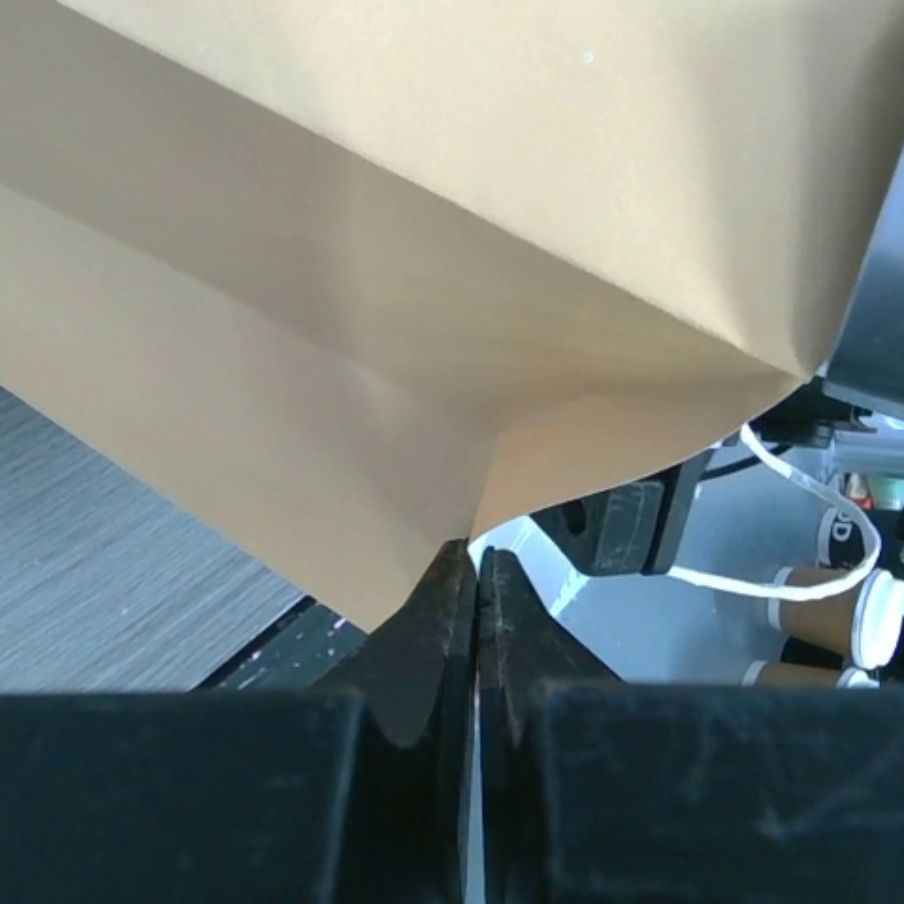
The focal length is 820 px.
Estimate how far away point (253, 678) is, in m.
0.357
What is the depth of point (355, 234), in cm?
12.3
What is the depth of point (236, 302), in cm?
14.8
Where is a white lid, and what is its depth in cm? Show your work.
Location: (884, 592)
Edge pixels: (869, 667), (888, 573)
Size in the image = √((888 − 869)² + (667 − 573)²) = 96 px
True size ≈ 8.6 cm
Depth = focal length × true size ÷ size in the image = 820 × 8.6 ÷ 96 = 73.5 cm
